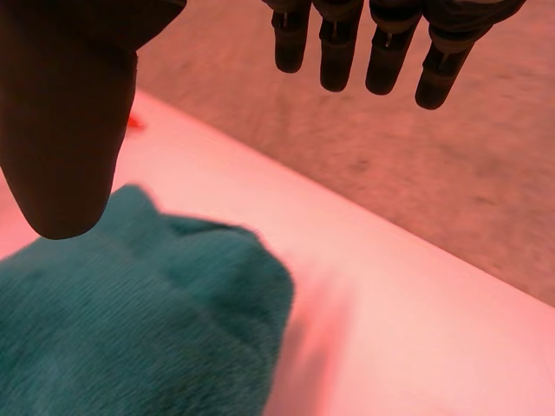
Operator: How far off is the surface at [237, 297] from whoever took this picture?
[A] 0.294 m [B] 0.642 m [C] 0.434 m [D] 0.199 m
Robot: [D]
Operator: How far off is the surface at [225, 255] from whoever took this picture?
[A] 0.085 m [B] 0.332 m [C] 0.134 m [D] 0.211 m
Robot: [D]
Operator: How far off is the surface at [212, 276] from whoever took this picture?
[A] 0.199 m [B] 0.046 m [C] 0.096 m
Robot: [A]
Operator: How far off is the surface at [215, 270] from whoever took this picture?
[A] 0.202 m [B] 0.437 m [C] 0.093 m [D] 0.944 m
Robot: [A]
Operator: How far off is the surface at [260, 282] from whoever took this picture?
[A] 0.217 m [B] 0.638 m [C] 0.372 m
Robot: [A]
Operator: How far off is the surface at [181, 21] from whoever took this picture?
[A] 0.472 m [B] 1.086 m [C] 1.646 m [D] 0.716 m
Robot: [D]
